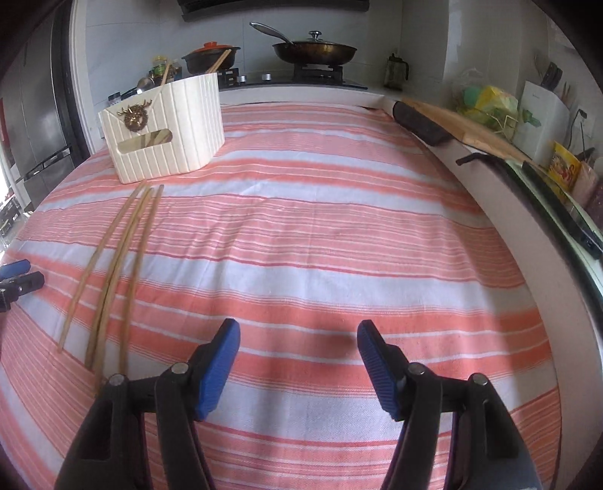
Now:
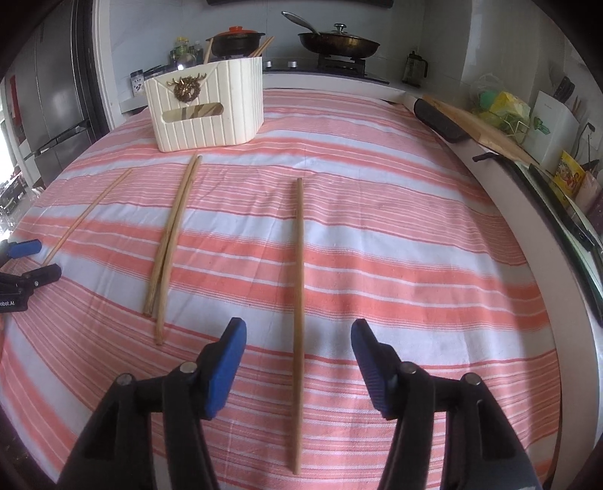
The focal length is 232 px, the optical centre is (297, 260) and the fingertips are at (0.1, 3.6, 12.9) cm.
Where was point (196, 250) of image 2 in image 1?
[130, 299]
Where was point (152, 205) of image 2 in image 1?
[101, 247]
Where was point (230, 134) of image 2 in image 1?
[182, 161]
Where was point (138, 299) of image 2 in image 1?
[82, 349]
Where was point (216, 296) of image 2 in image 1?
[145, 353]
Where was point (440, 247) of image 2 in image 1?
[410, 282]
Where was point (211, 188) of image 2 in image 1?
[155, 226]
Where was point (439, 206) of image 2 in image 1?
[414, 225]
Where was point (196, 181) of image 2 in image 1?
[143, 218]
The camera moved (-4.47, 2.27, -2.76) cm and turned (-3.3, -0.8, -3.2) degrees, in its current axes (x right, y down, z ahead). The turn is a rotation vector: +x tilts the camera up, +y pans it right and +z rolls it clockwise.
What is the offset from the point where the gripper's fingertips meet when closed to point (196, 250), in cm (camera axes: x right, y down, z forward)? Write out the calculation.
Match in image 1: (130, 299)
Lens distortion: too large to triangulate
Depth by eye ≈ 17.0 cm
Right of the camera ≈ -8.0 cm
Down from the camera ≈ -0.8 cm
Offset = (right, down, depth) - fingertips = (-8.0, -0.8, 17.0) - (0.1, 3.6, 12.9) = (-8.1, -4.4, 4.1) cm
Between the fingers? no
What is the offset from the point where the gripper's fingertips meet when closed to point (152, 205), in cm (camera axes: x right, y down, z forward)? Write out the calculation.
Match in image 1: (101, 247)
Lens distortion: too large to triangulate
Depth by eye ≈ 20.4 cm
Right of the camera ≈ -15.2 cm
Down from the camera ≈ -5.7 cm
Offset = (right, down, depth) - fingertips = (-15.2, -5.7, 20.4) - (0.1, 3.6, 12.9) = (-15.3, -9.3, 7.5) cm
Between the fingers? no
